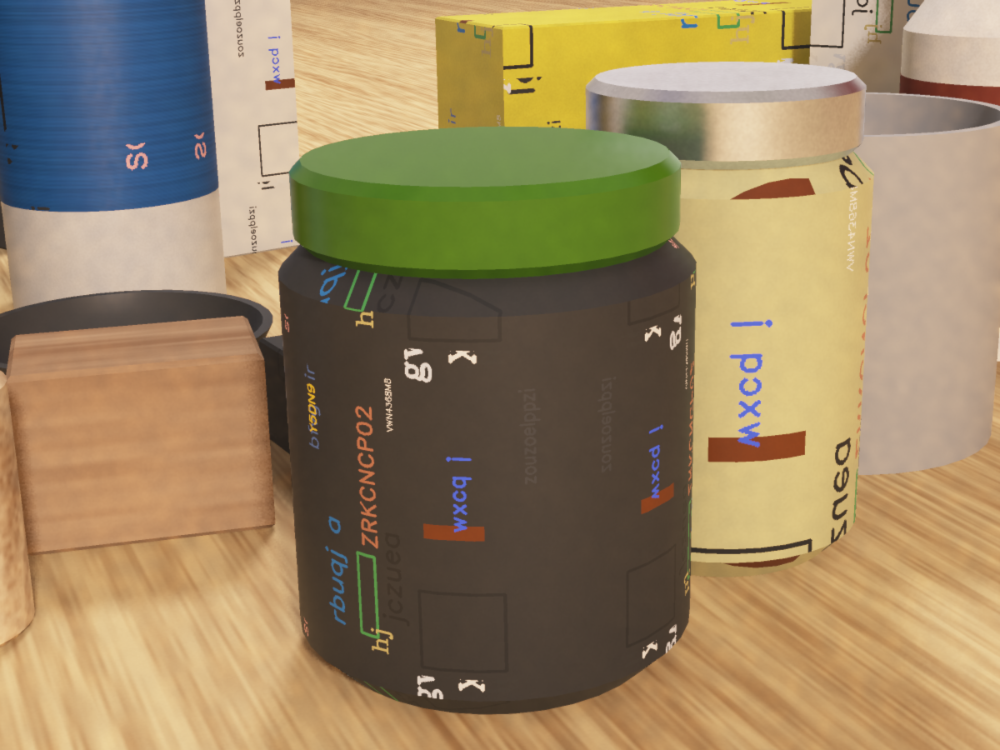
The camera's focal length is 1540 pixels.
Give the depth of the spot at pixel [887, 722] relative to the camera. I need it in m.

0.267

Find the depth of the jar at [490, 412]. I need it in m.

0.249

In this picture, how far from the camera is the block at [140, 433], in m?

0.340

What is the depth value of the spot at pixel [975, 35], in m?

0.444

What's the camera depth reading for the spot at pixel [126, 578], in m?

0.330

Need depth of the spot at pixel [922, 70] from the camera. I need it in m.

0.460

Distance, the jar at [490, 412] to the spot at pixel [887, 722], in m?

0.090

